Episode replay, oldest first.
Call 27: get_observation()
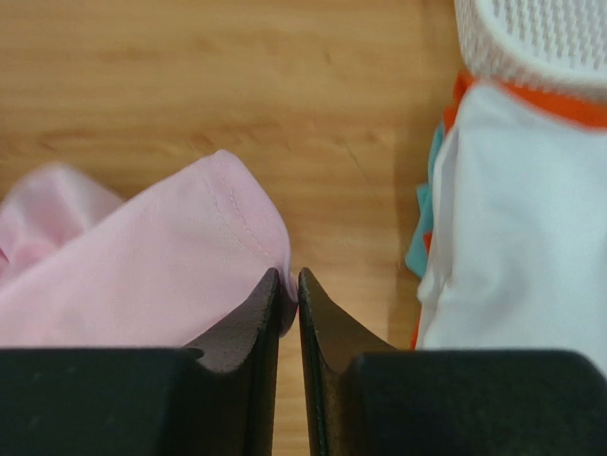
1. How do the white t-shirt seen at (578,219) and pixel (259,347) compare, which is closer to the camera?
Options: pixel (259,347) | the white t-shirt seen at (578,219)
pixel (259,347)
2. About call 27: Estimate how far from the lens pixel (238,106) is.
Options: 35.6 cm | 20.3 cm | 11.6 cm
35.6 cm
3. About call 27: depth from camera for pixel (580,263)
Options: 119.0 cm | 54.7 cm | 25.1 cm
25.1 cm
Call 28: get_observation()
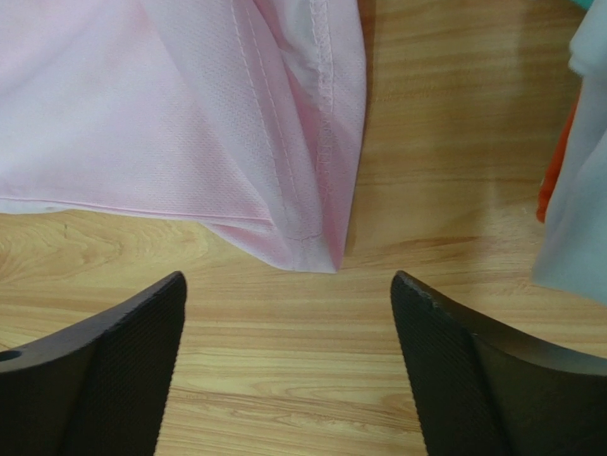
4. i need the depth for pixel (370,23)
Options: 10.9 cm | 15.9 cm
15.9 cm
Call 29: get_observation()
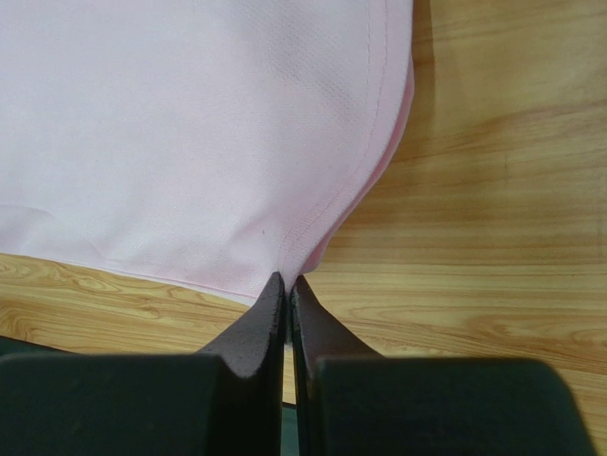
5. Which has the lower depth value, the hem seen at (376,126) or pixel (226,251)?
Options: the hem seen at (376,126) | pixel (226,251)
the hem seen at (376,126)
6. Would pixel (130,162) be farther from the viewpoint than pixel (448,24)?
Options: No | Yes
Yes
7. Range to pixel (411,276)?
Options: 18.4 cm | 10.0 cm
18.4 cm
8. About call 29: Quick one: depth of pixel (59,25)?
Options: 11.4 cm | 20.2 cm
20.2 cm
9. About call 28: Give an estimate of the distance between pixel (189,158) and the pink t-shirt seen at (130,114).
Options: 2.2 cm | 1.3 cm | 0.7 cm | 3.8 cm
3.8 cm
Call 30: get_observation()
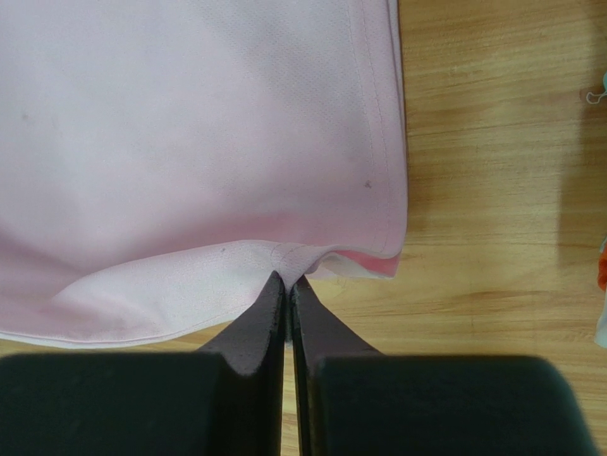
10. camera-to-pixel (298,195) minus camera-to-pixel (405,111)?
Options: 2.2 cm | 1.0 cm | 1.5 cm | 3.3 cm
3.3 cm
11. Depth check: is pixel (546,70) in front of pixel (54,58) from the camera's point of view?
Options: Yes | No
Yes
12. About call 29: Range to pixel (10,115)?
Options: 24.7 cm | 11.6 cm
24.7 cm
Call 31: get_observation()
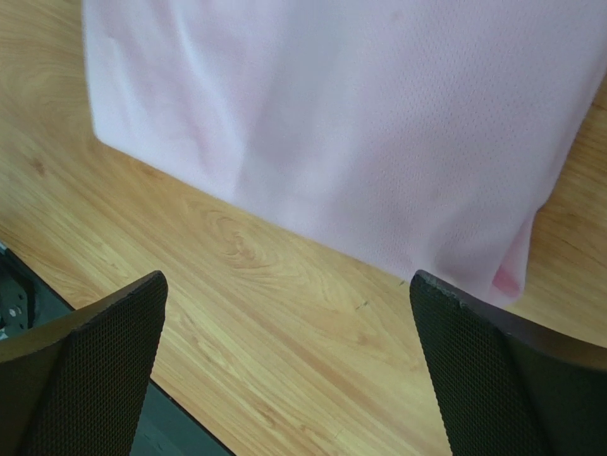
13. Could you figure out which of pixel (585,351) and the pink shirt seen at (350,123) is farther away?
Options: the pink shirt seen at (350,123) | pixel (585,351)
the pink shirt seen at (350,123)
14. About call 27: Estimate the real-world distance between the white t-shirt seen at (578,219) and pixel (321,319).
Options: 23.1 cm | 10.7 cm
23.1 cm
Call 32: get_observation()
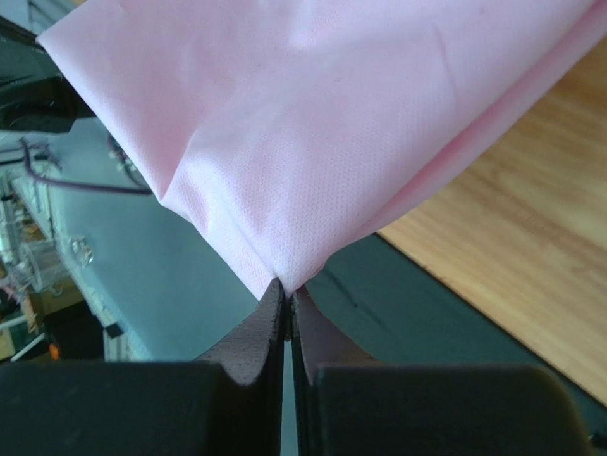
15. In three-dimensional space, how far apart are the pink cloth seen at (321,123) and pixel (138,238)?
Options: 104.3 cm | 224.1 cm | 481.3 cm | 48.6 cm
48.6 cm
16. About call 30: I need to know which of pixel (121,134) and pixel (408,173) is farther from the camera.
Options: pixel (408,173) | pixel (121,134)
pixel (121,134)
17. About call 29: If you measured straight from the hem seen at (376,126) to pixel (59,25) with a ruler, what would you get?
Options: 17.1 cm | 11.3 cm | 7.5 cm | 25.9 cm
17.1 cm
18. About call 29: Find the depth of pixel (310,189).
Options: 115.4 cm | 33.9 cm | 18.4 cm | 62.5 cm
18.4 cm
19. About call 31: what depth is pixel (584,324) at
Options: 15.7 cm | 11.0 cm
15.7 cm
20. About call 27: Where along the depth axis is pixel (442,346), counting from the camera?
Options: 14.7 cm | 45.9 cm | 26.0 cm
26.0 cm
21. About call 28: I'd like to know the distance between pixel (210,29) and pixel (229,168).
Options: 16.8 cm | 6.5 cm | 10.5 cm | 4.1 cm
6.5 cm
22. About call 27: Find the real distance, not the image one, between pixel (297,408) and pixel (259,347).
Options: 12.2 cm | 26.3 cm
26.3 cm
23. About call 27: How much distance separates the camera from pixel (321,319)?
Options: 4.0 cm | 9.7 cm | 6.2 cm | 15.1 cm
9.7 cm
